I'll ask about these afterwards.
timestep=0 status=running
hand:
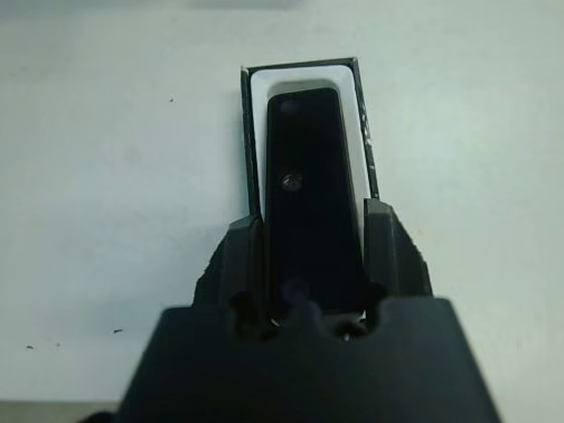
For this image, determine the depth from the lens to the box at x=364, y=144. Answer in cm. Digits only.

12

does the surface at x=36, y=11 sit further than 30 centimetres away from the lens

no

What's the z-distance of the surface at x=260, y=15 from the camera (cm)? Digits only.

17

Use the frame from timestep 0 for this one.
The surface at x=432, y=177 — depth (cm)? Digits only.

14

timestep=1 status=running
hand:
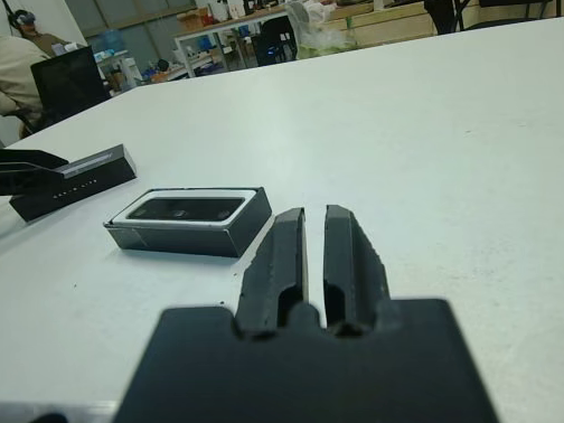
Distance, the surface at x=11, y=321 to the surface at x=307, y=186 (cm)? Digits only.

21

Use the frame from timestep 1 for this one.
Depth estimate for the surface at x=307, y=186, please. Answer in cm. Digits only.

26

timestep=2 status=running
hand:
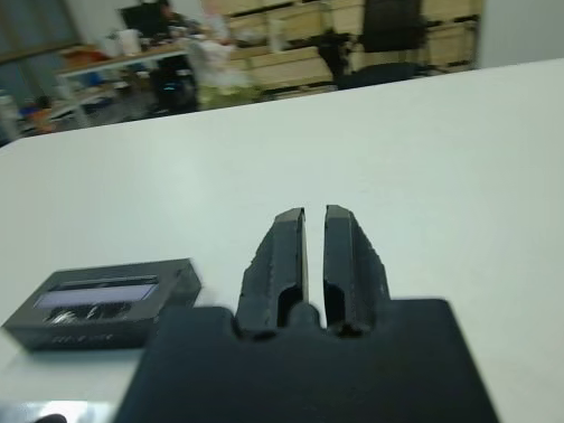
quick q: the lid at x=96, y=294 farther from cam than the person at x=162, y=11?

no

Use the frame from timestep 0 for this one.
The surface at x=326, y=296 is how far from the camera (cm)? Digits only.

10

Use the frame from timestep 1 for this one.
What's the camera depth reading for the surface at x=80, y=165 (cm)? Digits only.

36

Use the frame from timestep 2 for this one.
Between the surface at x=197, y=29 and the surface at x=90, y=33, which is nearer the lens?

surface at x=197, y=29

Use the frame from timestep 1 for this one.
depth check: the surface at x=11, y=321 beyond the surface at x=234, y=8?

no

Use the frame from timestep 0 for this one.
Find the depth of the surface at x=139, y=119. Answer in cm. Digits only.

16

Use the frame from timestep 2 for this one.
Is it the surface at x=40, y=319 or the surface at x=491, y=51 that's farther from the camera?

surface at x=491, y=51

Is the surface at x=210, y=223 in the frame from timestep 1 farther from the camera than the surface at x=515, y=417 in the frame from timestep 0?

yes

